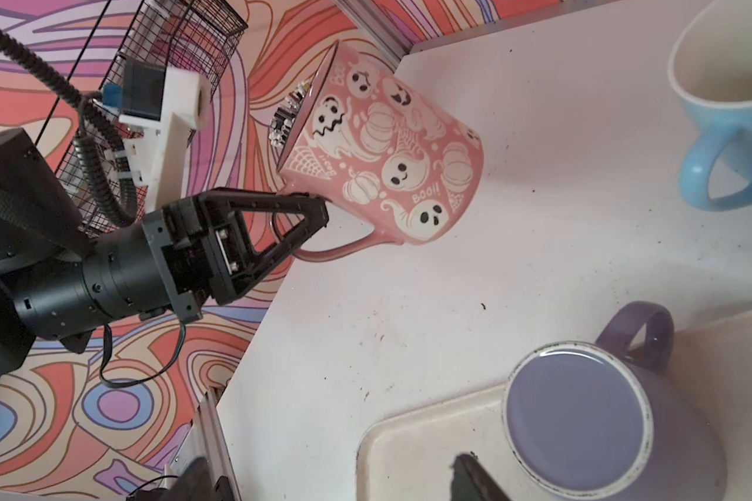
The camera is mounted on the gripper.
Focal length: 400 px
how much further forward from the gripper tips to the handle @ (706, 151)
14 cm.
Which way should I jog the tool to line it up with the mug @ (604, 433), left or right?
Right.
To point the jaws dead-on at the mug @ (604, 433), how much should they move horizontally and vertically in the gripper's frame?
14 cm to the right, then 7 cm down.
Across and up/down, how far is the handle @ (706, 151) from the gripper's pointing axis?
20 cm to the right, then 4 cm up.
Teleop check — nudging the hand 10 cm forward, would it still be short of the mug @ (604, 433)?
No.
